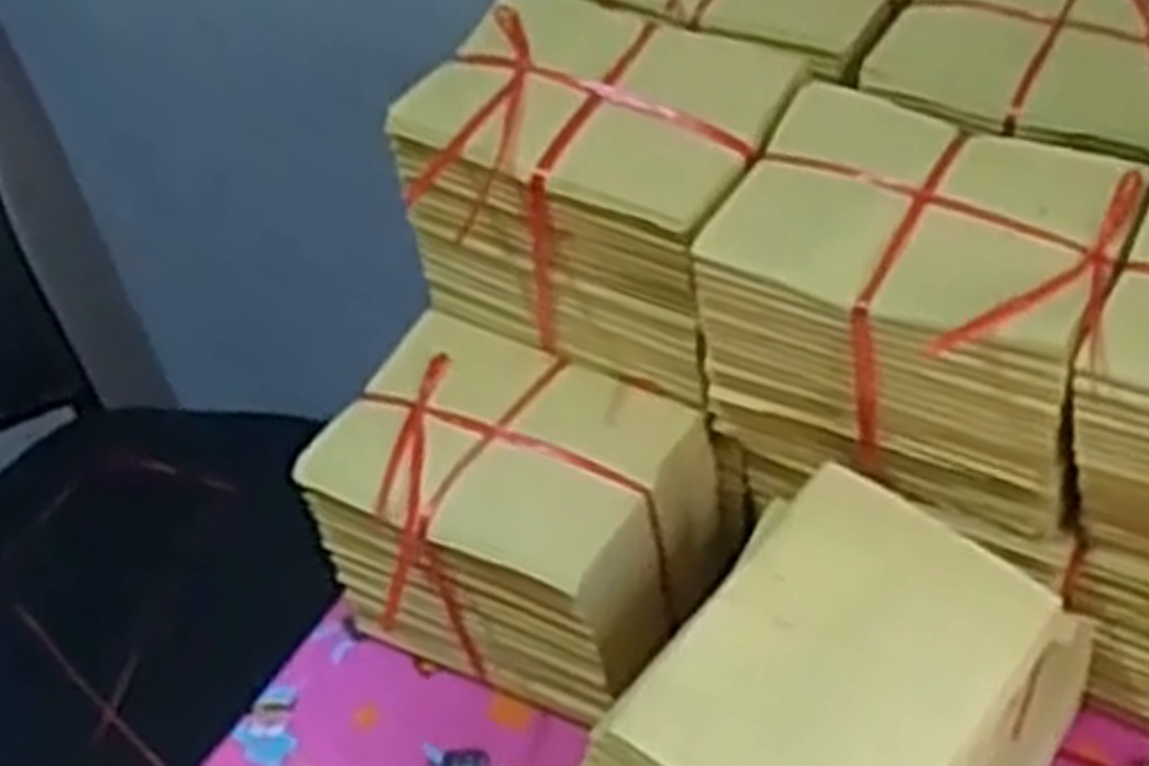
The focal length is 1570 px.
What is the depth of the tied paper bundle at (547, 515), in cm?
78.2
